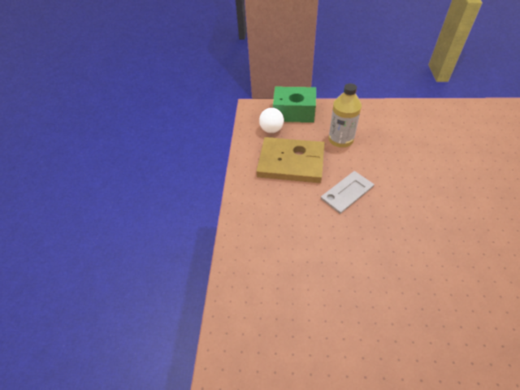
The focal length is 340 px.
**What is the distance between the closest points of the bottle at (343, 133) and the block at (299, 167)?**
2.7 cm

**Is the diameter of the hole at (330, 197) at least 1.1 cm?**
yes

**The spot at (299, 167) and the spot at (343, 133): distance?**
15.1 cm

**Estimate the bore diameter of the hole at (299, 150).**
3.4 cm

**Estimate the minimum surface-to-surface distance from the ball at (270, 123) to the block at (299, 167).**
2.5 cm

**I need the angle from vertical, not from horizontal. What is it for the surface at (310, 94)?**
90 deg

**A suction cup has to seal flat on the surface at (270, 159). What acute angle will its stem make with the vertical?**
0 deg

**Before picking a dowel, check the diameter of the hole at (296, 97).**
4.4 cm

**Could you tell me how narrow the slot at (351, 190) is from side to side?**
3.1 cm

